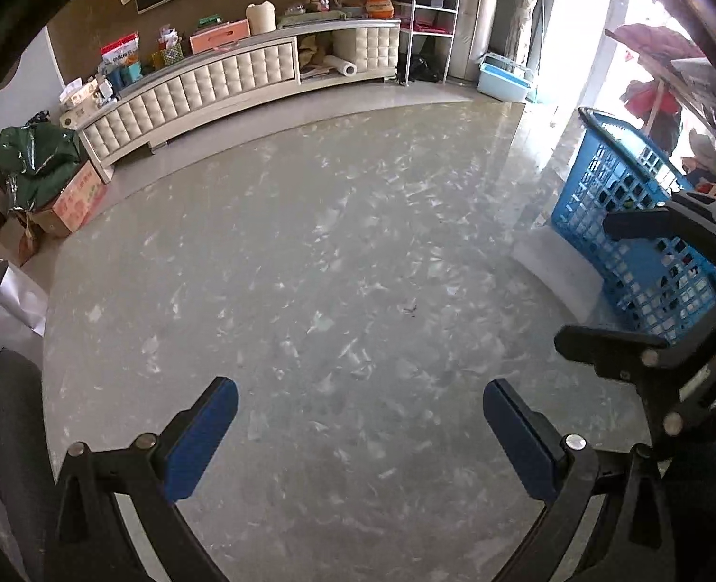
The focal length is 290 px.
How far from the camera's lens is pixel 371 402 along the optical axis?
177 millimetres

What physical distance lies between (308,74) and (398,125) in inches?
51.87

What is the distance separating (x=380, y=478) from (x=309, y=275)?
0.155 metres

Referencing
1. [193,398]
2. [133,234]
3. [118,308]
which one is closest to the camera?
[193,398]

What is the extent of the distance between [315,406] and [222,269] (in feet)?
0.446

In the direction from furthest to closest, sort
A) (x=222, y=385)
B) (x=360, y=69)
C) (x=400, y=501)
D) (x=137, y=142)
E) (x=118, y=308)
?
(x=360, y=69)
(x=137, y=142)
(x=118, y=308)
(x=400, y=501)
(x=222, y=385)

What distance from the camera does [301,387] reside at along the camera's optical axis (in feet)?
0.590

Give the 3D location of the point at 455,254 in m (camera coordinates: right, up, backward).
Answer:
(0.084, 0.031, -0.238)

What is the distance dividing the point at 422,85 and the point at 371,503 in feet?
6.317

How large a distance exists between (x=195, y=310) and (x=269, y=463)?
12.9cm

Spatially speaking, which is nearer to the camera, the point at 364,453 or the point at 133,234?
the point at 364,453

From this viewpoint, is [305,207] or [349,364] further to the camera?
[305,207]

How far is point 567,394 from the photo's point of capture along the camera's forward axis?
0.174 meters

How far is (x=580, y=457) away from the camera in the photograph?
5.1 cm

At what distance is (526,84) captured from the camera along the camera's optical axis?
4.253ft

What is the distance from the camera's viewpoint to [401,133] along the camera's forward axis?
33.2cm

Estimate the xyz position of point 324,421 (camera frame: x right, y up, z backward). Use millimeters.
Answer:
(-21, -82, -169)

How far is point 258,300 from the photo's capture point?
0.211m

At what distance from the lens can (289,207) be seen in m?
0.260

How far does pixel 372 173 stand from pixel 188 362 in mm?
248

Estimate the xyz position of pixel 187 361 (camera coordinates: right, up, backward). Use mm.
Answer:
(-127, -52, -184)

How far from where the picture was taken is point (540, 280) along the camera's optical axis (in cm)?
22.7
